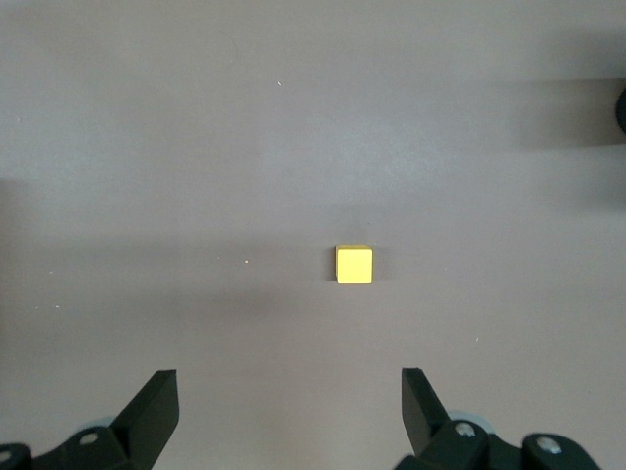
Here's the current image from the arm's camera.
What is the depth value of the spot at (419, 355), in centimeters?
61.8 centimeters
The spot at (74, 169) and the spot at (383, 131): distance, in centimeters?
47.9 centimeters
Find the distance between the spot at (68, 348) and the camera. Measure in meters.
0.618 meters
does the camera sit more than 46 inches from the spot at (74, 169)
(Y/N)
N
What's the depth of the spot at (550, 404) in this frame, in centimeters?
62.7 centimeters
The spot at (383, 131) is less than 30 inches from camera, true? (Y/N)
Y
